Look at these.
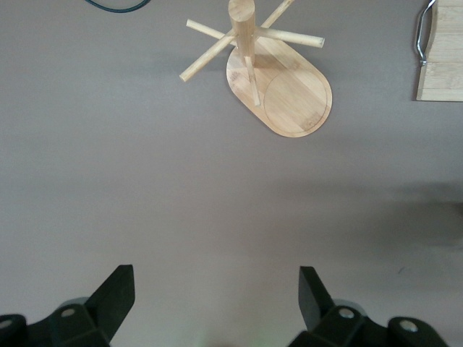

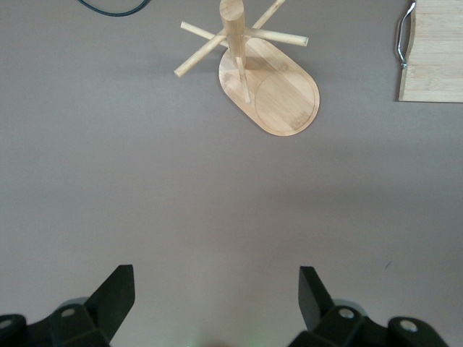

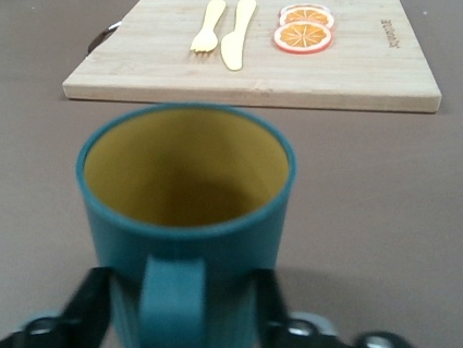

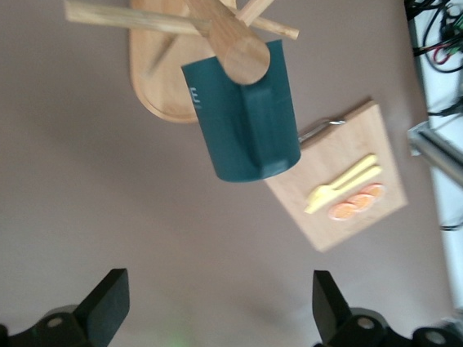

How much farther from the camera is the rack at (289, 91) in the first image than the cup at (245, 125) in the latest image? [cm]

33.9 cm

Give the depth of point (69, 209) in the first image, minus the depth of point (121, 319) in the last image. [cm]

48.1 cm

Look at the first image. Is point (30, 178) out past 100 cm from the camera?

No

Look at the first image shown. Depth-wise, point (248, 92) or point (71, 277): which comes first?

Point (248, 92)

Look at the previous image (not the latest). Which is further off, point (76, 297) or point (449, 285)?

Point (449, 285)

